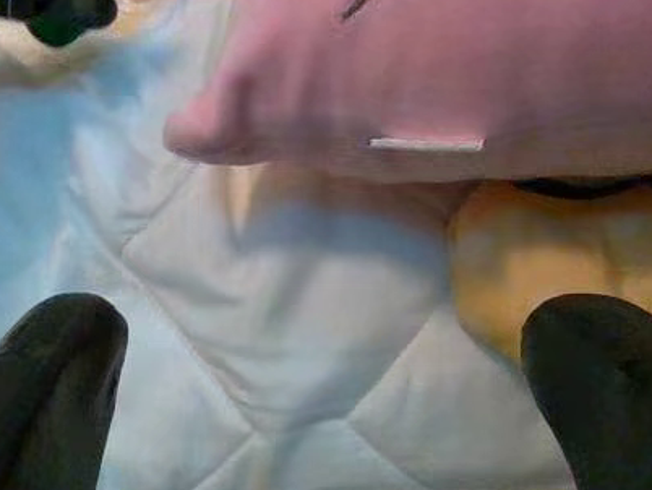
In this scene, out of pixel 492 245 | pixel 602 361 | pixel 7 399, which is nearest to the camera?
pixel 7 399

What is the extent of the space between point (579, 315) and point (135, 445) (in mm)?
200

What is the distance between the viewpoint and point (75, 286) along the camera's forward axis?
260mm

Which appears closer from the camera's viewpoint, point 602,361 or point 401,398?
point 602,361

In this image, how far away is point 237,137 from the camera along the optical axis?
0.215 metres

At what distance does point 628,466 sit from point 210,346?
0.191 meters

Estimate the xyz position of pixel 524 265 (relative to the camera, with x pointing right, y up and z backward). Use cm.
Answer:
(6.9, -0.7, -23.3)

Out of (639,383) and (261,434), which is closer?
(639,383)

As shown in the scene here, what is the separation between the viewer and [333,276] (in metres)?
0.253

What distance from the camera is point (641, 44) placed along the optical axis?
16.5 cm

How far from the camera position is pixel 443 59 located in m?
0.180

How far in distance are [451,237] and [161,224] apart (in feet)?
0.386

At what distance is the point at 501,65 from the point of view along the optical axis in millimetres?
176

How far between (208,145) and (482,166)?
0.089 m

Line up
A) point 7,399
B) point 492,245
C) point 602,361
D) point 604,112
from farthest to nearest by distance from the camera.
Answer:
point 492,245
point 604,112
point 602,361
point 7,399

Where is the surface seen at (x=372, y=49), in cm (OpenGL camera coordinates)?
(1.3, 5.4, -18.5)

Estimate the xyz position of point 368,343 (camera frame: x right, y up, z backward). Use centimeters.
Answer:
(1.6, -3.7, -24.7)

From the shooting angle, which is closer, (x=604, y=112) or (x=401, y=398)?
(x=604, y=112)

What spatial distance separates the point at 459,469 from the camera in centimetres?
25.5

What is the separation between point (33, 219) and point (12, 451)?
0.236m

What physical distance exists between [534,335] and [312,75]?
0.385ft

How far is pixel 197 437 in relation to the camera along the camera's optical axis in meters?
0.248

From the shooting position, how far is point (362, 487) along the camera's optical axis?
25.8cm
